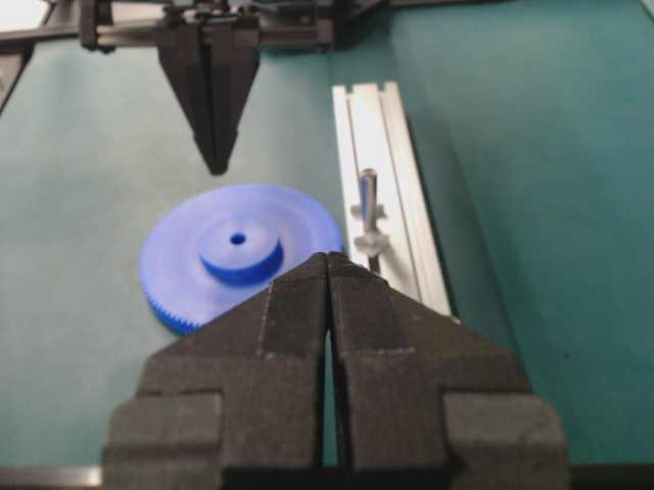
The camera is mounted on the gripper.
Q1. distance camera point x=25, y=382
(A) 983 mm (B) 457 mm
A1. (B) 457 mm

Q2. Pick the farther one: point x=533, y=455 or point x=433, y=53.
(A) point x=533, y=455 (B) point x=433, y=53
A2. (B) point x=433, y=53

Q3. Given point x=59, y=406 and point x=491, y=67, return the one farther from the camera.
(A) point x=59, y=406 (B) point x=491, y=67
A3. (B) point x=491, y=67

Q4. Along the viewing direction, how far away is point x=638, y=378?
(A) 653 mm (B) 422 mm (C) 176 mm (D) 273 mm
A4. (B) 422 mm

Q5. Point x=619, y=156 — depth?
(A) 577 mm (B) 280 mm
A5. (A) 577 mm

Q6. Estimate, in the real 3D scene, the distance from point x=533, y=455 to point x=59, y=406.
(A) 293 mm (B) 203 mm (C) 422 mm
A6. (C) 422 mm

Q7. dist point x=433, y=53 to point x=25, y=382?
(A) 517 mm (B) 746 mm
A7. (A) 517 mm

